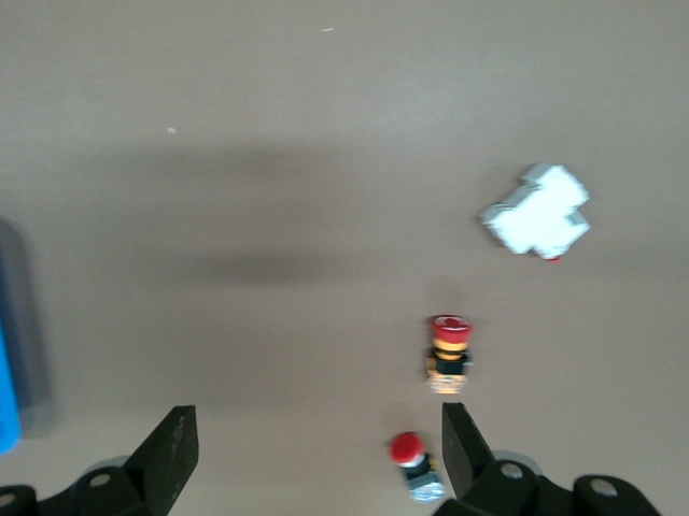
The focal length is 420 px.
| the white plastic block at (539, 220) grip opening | 8.2 cm |
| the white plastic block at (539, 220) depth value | 37.5 cm |
